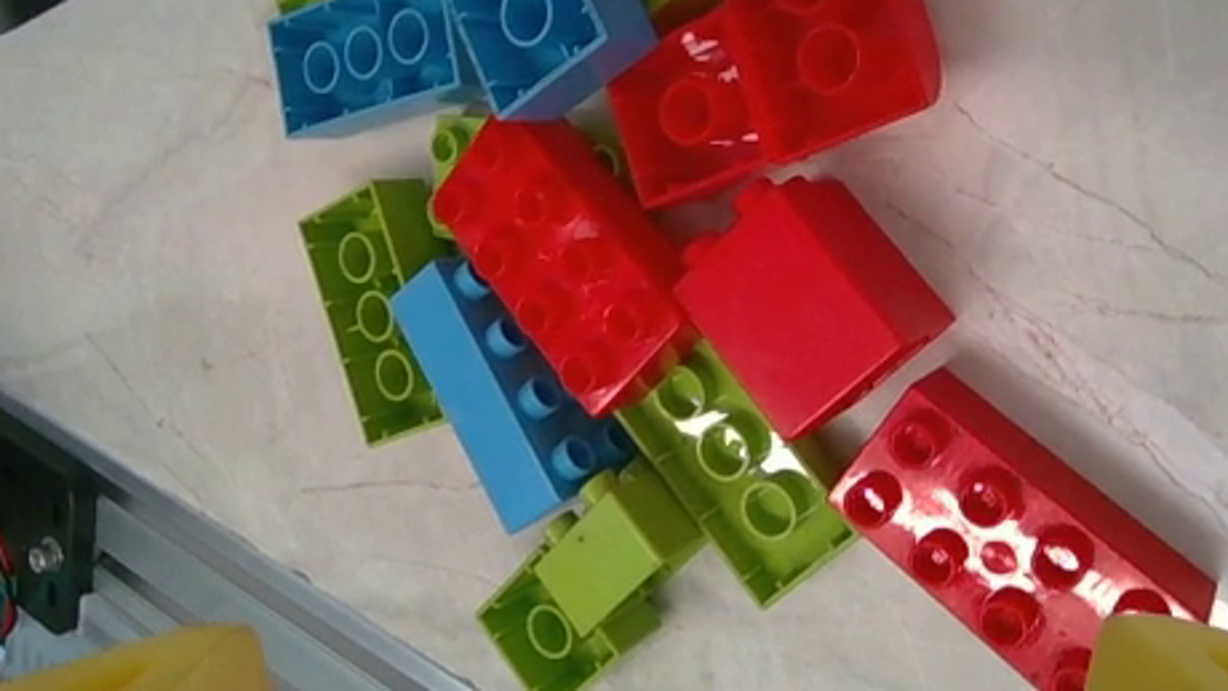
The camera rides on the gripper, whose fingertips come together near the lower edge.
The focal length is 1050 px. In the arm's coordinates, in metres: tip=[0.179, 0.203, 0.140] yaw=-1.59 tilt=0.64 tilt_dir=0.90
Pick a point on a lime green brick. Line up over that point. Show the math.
Lime green brick: pixel (756, 489)
Spot straight below the gripper: (1011, 407)
Gap right in the image ≈ -0.052 m
Gap up in the image ≈ -0.022 m
Image right, in the arm's axes = (cos(yaw), sin(yaw)) = (cos(-1.59), sin(-1.59)) = (-0.019, -1.000)
Image up, in the arm's axes = (-sin(yaw), cos(yaw)) = (1.000, -0.019)
Move = gap right × image right + gap up × image up = -0.052 × (-0.019, -1.000) + (-0.022) × (1.000, -0.019) = (-0.021, 0.052) m
Goal = tip + move = (0.179, 0.203) + (-0.021, 0.052) = (0.158, 0.255) m
Length of the move = √((-0.021)² + 0.052²) = 0.056 m
Already lined up (within 0.02 m)? 0.056 ≥ 0.02, so no
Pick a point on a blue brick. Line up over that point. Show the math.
Blue brick: pixel (548, 6)
Spot straight below the gripper: (1011, 407)
Gap right in the image ≈ -0.080 m
Gap up in the image ≈ 0.078 m
Image right, in the arm's axes = (cos(yaw), sin(yaw)) = (cos(-1.59), sin(-1.59)) = (-0.019, -1.000)
Image up, in the arm's axes = (-sin(yaw), cos(yaw)) = (1.000, -0.019)
Move = gap right × image right + gap up × image up = -0.080 × (-0.019, -1.000) + 0.078 × (1.000, -0.019) = (0.080, 0.079) m
Goal = tip + move = (0.179, 0.203) + (0.080, 0.079) = (0.259, 0.282) m
Length of the move = √(0.080² + 0.079²) = 0.112 m
Already lined up (within 0.02 m)? 0.112 ≥ 0.02, so no
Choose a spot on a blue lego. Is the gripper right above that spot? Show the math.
Blue lego: pixel (377, 54)
Spot straight below the gripper: (1011, 407)
Gap right in the image ≈ -0.147 m
Gap up in the image ≈ 0.076 m
Image right, in the arm's axes = (cos(yaw), sin(yaw)) = (cos(-1.59), sin(-1.59)) = (-0.019, -1.000)
Image up, in the arm's axes = (-sin(yaw), cos(yaw)) = (1.000, -0.019)
Move = gap right × image right + gap up × image up = -0.147 × (-0.019, -1.000) + 0.076 × (1.000, -0.019) = (0.079, 0.146) m
Goal = tip + move = (0.179, 0.203) + (0.079, 0.146) = (0.258, 0.349) m
Length of the move = √(0.079² + 0.146²) = 0.166 m
Lined up (within 0.02 m)? 0.166 ≥ 0.02, so no
